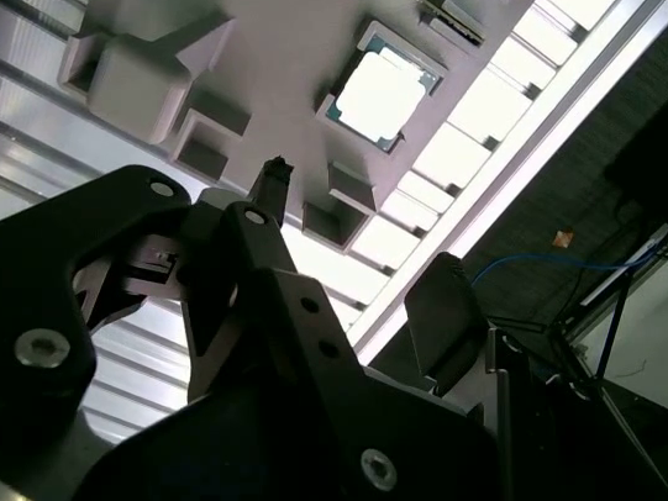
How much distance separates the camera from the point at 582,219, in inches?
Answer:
51.0 in
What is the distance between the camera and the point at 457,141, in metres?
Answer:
0.331 m
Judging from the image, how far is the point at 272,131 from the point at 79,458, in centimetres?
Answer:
27.7 cm
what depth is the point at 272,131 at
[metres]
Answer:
0.317 m
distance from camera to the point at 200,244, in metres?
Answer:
0.107 m
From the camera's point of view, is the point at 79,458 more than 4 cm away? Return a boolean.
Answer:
true
